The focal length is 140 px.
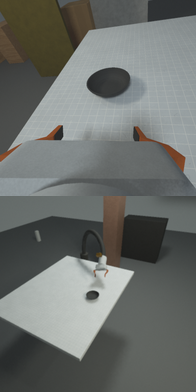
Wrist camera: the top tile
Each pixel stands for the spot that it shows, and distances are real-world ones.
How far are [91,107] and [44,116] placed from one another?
104 mm

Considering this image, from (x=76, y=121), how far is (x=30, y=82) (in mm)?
1797

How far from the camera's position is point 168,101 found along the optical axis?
255mm

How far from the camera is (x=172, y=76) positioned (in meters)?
0.301

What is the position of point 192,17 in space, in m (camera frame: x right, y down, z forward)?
(0.378, -0.324, 0.523)

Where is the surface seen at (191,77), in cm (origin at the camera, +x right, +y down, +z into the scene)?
(20.6, -4.6, 28.7)

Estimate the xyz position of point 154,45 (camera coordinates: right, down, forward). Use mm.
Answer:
(181, -167, 423)

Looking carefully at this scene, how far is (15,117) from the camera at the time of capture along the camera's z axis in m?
1.398

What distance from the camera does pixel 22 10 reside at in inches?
51.58

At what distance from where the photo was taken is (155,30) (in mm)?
506

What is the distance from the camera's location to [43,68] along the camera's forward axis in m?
1.760

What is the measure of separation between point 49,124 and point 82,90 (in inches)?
4.31

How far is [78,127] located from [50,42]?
4.763ft

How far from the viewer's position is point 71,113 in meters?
0.292

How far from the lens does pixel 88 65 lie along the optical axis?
0.420 metres

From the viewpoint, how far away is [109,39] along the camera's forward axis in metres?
0.533

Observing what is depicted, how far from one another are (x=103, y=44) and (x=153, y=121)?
14.95 inches
